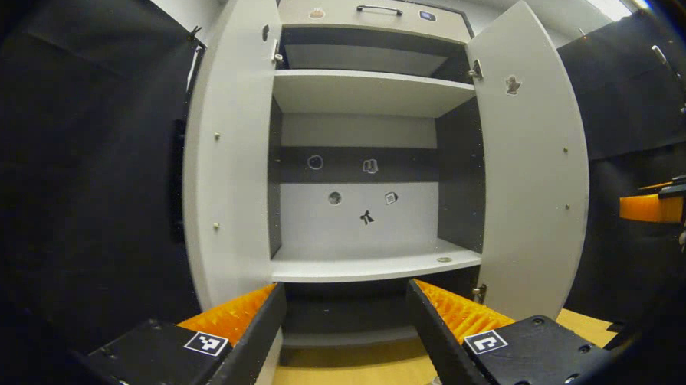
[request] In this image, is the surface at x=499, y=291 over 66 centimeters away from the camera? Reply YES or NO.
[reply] NO
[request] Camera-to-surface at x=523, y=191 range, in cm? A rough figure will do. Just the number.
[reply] 36
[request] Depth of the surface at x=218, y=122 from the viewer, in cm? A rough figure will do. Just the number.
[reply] 21
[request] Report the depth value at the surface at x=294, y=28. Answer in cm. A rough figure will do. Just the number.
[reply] 43
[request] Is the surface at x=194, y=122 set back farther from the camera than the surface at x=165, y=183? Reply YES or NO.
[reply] NO
